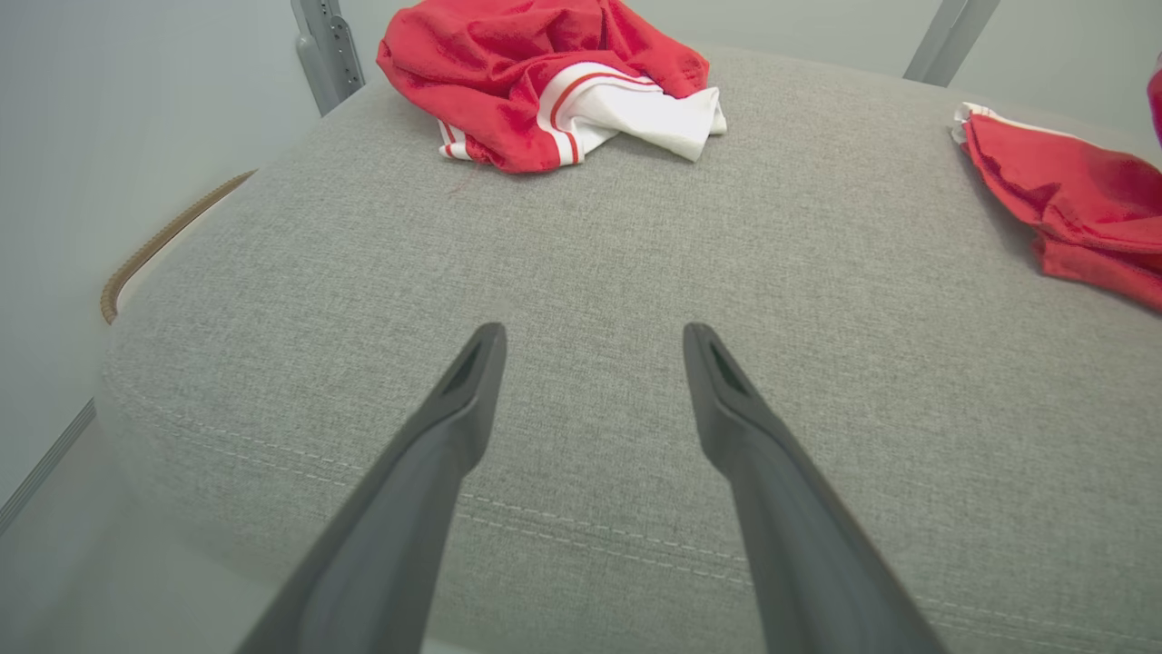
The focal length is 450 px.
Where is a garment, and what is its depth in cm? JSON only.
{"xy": [538, 75], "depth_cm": 26.3}
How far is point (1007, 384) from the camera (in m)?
0.189
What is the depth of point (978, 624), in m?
0.154
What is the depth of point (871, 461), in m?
0.173
